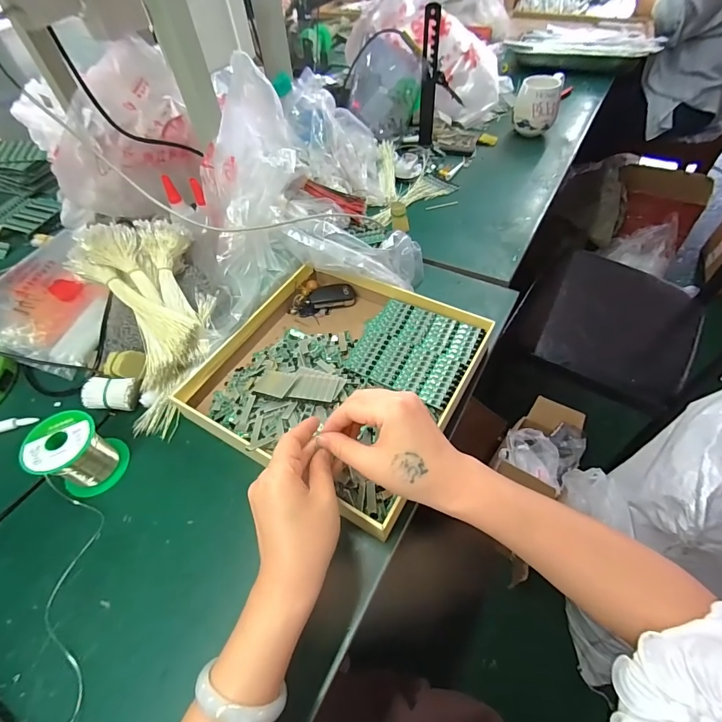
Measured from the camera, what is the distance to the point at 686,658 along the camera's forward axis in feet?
0.788

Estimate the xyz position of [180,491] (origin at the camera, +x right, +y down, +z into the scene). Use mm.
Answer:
(-196, 142, 417)

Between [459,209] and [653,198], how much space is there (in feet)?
3.994

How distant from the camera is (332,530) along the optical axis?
0.287m

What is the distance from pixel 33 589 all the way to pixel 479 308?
1.916 ft

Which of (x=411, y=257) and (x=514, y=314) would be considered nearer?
(x=411, y=257)

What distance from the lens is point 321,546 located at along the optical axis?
27.9 cm

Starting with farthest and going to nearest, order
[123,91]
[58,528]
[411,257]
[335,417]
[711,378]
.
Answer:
[711,378] > [123,91] > [411,257] > [58,528] > [335,417]

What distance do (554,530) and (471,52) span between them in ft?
3.096

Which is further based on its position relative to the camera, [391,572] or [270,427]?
[391,572]

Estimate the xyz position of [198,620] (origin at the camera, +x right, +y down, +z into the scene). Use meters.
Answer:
(-0.146, 0.234, 0.347)

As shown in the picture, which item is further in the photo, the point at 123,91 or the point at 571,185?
the point at 571,185

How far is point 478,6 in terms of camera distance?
3.542 feet

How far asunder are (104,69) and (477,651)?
1.333 m

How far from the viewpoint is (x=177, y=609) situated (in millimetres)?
351

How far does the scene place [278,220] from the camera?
497 mm

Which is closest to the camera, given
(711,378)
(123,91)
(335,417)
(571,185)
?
(335,417)

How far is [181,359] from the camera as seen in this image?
18.51 inches

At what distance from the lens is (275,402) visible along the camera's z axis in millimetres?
431

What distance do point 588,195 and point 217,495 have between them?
5.615ft

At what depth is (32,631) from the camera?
0.344m

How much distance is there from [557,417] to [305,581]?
2.360ft

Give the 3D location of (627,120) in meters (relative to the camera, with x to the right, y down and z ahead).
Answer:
(0.946, -0.856, 1.364)
